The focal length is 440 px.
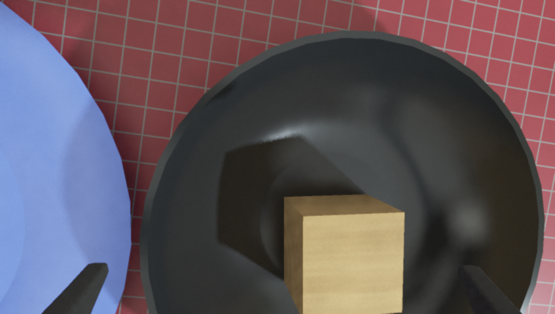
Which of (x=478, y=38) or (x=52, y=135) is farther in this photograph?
(x=478, y=38)

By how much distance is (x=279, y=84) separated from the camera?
197 mm

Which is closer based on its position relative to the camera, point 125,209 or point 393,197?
point 125,209

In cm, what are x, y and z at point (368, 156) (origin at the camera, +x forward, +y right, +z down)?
(22.9, 4.7, 0.0)

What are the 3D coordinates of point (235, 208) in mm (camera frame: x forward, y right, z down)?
(219, -21, 25)

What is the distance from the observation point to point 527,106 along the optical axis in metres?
0.246

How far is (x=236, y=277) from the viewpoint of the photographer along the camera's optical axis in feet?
0.718

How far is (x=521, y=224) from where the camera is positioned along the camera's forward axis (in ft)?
0.679

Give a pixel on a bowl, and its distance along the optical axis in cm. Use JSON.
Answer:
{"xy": [336, 144], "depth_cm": 22.5}

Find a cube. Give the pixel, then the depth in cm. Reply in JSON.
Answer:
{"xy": [343, 254], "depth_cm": 18.5}

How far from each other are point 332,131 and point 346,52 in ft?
0.153

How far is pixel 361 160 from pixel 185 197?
92 millimetres

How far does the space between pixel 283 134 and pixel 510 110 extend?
13.0cm

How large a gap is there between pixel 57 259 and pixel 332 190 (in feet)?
0.443

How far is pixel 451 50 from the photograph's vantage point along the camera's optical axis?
0.773 feet

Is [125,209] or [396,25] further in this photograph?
[396,25]

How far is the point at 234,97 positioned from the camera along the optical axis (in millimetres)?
187

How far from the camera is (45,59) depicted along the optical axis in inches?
7.41

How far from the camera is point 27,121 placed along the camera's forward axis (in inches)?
7.67
